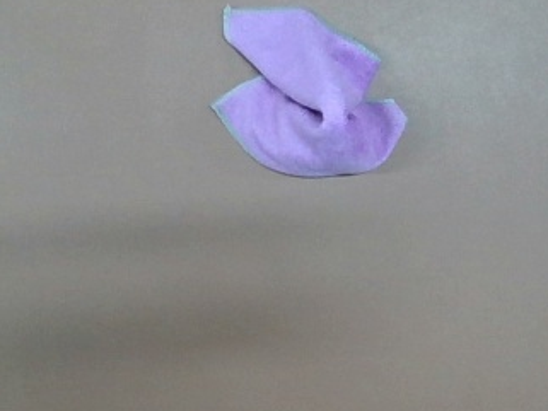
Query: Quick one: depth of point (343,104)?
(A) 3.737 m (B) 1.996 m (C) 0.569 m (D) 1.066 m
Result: (C) 0.569 m
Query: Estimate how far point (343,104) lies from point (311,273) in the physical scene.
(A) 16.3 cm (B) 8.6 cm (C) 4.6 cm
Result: (A) 16.3 cm
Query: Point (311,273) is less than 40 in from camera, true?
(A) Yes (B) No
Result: (A) Yes
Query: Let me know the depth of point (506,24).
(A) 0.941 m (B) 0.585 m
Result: (B) 0.585 m
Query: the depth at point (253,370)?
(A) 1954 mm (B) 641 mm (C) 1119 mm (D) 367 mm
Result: (B) 641 mm
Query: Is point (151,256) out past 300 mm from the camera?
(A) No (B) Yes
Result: (B) Yes
